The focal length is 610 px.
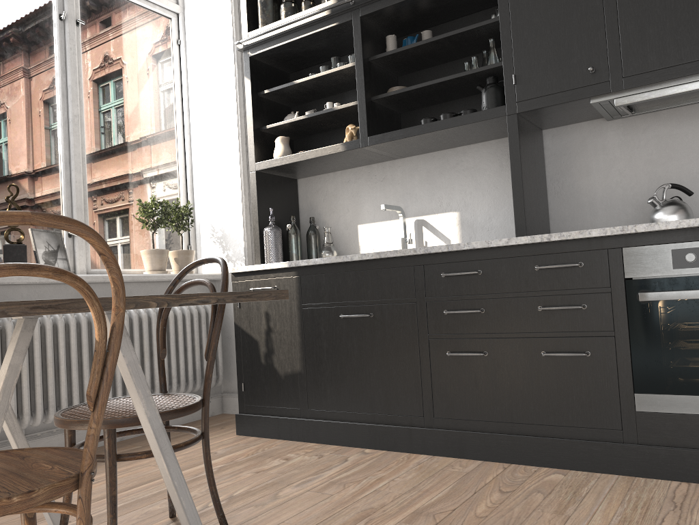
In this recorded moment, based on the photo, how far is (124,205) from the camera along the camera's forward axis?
12.8 feet

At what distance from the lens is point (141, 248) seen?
3989mm

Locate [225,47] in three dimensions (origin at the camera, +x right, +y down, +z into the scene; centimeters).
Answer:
(-85, -151, 416)

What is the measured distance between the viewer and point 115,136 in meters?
3.88

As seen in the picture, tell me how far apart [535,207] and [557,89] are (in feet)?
1.79

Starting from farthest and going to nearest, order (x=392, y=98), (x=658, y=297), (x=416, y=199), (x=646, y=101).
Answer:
(x=416, y=199)
(x=392, y=98)
(x=646, y=101)
(x=658, y=297)

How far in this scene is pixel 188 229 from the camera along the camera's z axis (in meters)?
4.05

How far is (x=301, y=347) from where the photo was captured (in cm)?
319

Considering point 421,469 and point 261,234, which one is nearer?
point 421,469

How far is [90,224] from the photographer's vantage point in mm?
3691

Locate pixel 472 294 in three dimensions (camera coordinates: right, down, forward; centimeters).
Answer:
(54, 12, 266)

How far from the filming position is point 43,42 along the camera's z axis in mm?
3531

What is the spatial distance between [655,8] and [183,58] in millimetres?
3131

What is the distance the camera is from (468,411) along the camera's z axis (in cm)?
267

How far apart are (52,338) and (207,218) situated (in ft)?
4.95

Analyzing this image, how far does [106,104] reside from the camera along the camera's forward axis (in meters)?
3.85

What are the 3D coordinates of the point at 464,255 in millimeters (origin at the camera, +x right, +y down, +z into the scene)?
(510, -55, 2685)

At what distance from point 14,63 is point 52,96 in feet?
0.82

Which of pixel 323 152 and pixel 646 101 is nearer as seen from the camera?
pixel 646 101

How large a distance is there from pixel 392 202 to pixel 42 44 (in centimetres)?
224

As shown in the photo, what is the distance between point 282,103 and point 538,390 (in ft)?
7.92

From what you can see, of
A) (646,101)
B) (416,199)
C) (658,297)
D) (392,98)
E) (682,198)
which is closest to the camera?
(658,297)

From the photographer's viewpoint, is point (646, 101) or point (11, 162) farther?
point (11, 162)
